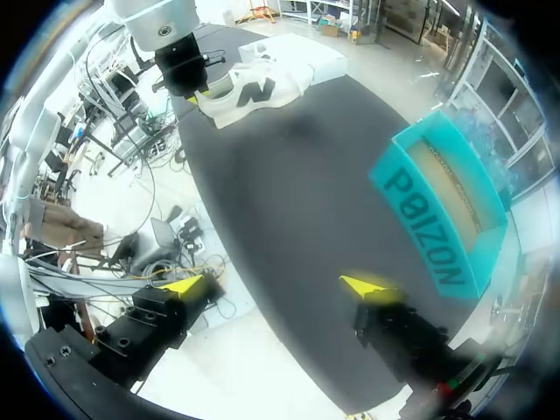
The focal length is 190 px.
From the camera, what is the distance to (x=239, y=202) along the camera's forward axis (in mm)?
458

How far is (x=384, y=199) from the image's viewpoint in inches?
16.13

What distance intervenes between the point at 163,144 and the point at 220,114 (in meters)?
1.631

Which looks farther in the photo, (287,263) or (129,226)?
(129,226)

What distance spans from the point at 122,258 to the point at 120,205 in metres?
1.003

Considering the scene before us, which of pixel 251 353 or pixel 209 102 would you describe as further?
pixel 251 353

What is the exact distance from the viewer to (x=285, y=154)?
1.570 ft

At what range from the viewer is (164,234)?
1.054 meters

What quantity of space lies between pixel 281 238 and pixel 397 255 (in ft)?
0.958

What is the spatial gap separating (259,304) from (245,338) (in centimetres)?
89.4

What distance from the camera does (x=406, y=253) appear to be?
1.195 ft

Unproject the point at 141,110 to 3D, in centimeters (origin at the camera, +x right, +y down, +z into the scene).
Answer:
(-168.7, -129.2, 163.1)

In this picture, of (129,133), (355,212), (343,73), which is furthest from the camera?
(129,133)

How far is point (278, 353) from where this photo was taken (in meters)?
0.957

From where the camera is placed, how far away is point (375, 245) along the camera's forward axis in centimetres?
38.3

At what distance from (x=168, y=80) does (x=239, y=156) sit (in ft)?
1.037

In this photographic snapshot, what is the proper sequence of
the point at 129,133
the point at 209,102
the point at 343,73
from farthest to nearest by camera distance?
1. the point at 129,133
2. the point at 343,73
3. the point at 209,102

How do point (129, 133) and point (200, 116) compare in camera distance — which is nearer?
point (200, 116)

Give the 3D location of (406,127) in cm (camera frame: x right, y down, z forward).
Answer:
(45.2, -29.0, 46.1)

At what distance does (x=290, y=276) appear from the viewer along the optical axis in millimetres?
393

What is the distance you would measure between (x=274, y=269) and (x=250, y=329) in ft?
2.935

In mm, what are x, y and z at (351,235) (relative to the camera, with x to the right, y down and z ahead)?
(178, 54, 398)

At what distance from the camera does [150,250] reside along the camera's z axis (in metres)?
0.933
